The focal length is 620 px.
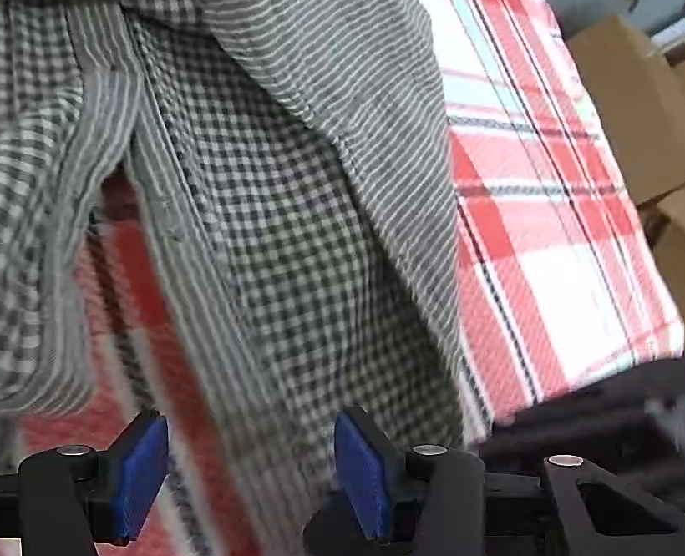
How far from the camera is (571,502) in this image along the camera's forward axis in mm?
82

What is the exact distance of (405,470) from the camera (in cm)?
10.2

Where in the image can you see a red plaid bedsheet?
(521,175)

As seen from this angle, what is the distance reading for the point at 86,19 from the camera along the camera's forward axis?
6.70 inches

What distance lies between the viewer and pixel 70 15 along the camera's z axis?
0.553 feet
